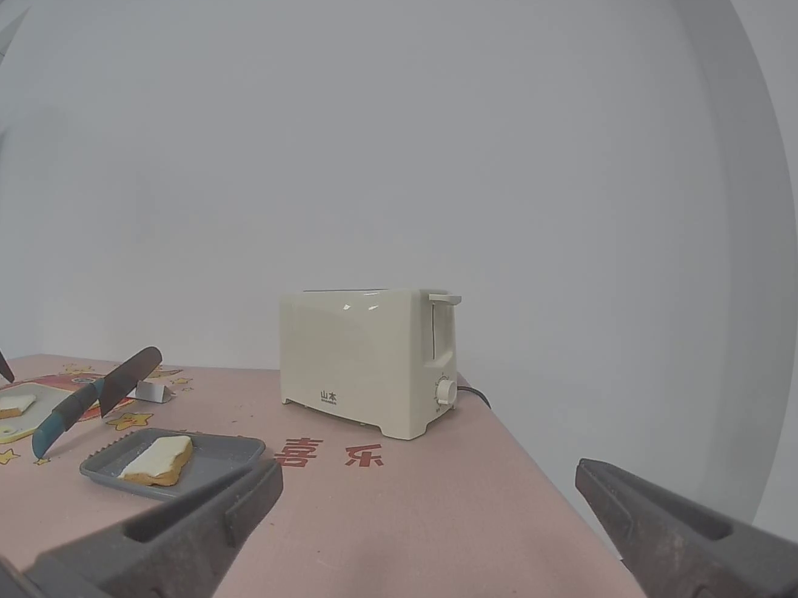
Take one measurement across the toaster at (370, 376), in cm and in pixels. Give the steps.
Actual size ≈ 14.9 cm
Edges: (370, 290), (370, 424)
Apparent size = 424 − 290 = 134 px
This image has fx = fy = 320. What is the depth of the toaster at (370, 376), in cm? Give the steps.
Distance = focal length × actual size ÷ apparent size = 320 × 14.9 ÷ 134 = 35.6 cm
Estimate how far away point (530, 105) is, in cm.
65.3
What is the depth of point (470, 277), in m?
0.649
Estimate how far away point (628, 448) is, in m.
0.724
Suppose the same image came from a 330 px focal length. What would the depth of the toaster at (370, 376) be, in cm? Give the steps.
Distance = focal length × actual size ÷ apparent size = 330 × 14.9 ÷ 134 = 36.7 cm
